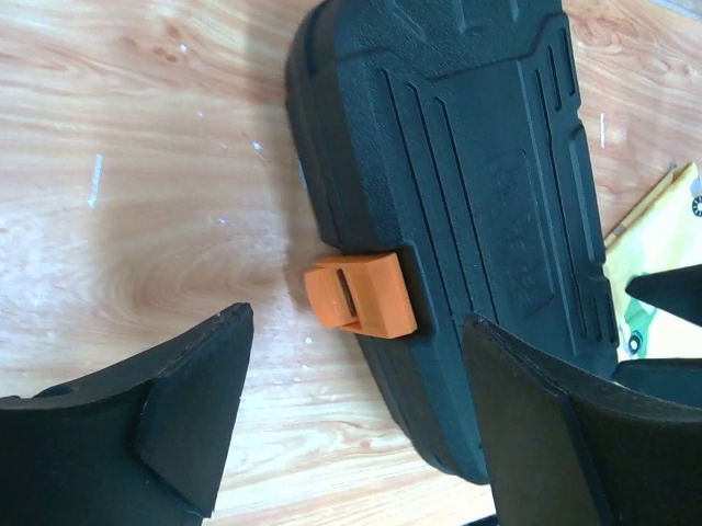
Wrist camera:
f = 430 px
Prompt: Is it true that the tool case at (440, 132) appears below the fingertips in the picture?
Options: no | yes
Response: no

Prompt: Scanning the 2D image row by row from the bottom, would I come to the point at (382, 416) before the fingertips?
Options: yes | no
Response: yes

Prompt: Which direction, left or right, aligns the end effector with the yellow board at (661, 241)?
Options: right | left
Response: right

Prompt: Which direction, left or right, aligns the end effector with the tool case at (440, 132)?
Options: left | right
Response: right

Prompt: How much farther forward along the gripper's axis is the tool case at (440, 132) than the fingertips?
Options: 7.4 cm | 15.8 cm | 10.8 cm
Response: 7.4 cm

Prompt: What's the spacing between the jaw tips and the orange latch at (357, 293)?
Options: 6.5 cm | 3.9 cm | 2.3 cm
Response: 3.9 cm

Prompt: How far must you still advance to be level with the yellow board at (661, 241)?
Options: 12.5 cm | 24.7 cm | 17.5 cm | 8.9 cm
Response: 17.5 cm

